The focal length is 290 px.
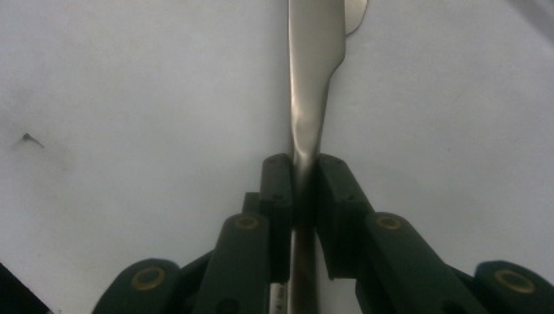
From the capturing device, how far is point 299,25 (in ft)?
0.28

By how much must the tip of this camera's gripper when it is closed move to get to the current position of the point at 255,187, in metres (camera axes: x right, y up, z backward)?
(-0.017, -0.006, -0.003)

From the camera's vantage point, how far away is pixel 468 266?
115 mm

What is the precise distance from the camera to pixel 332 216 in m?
0.07

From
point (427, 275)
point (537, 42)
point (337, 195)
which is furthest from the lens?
point (537, 42)

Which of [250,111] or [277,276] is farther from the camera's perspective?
[250,111]

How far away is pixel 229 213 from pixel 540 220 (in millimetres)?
126

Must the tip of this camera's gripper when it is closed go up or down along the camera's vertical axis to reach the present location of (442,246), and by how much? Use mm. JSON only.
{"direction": "down", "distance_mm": 30}

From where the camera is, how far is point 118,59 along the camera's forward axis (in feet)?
0.37

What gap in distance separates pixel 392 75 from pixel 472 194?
0.190 ft

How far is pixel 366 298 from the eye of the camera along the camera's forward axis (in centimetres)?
6.4

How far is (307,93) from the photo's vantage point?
8.9cm

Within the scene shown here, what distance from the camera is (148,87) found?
0.375 ft

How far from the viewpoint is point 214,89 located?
114 millimetres

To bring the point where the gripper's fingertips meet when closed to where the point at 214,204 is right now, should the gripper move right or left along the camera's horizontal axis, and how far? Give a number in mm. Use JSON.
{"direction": "left", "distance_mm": 34}

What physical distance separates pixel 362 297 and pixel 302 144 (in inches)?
1.78

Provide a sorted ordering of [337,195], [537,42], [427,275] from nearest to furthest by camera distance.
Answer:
[427,275] < [337,195] < [537,42]

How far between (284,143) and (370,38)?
5.4cm

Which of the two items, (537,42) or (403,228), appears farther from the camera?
(537,42)

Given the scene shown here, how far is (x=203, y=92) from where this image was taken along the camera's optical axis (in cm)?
11.4

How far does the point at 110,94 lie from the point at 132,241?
6.1 centimetres

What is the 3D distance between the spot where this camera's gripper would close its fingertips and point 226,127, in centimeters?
3.4

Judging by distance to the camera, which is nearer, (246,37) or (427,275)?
(427,275)

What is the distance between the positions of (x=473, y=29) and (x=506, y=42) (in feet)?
0.04

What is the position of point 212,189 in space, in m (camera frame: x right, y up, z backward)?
(-0.026, -0.013, -0.116)

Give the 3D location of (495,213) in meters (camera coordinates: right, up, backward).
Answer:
(0.089, -0.023, -0.114)

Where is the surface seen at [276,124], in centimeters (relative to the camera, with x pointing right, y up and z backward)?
(0.0, 1.3, -11.4)
